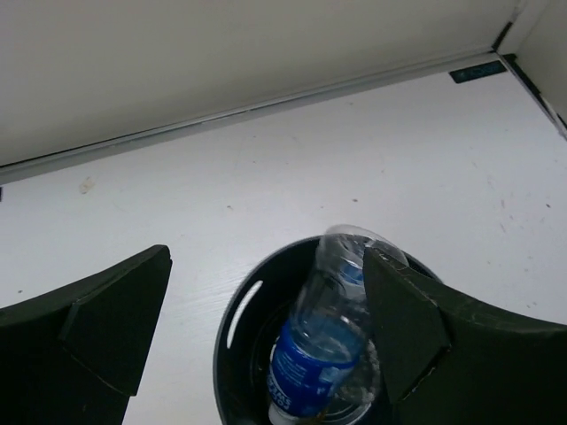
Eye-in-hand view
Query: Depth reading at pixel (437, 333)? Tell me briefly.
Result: The camera sees pixel (437, 333) at a depth of 78 mm.
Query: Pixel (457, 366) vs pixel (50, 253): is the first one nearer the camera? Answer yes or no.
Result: yes
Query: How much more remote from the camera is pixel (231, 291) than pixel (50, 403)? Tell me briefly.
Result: Subtracting the depth of pixel (50, 403) from that of pixel (231, 291) gives 440 mm.
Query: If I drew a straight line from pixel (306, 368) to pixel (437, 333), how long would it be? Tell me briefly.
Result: Straight-line distance, pixel (306, 368) to pixel (437, 333): 223 mm.
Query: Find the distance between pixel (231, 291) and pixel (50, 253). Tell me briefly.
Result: The straight-line distance between pixel (231, 291) and pixel (50, 253) is 310 mm.
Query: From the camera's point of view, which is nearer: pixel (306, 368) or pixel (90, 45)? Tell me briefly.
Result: Out of pixel (306, 368) and pixel (90, 45), closest to the camera is pixel (306, 368).
